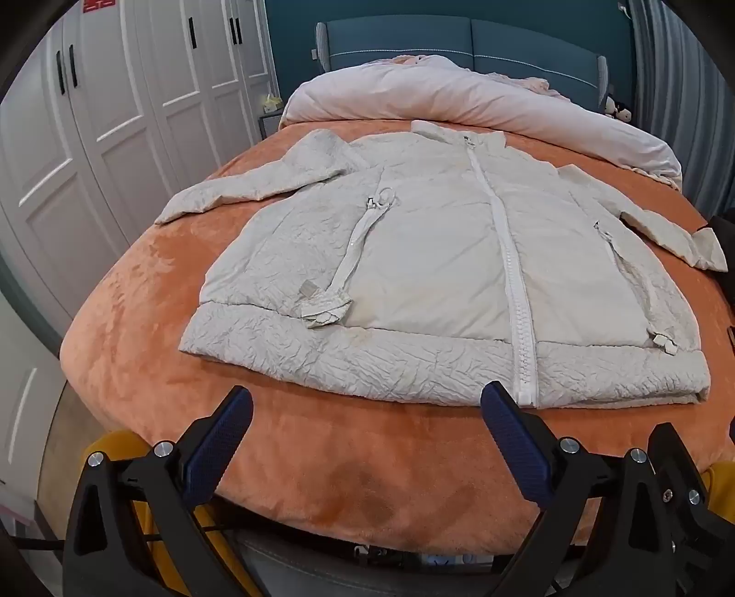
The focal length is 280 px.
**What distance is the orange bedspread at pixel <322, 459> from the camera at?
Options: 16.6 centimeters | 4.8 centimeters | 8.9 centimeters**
16.6 centimeters

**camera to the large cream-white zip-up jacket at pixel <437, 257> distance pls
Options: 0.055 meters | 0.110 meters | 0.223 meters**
0.223 meters

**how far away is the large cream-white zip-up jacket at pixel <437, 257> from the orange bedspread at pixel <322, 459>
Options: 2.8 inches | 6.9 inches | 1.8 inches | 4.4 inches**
6.9 inches

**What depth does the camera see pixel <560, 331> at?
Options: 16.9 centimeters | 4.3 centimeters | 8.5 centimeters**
16.9 centimeters

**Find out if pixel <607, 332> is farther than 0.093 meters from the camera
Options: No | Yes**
Yes

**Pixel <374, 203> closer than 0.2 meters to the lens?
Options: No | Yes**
No

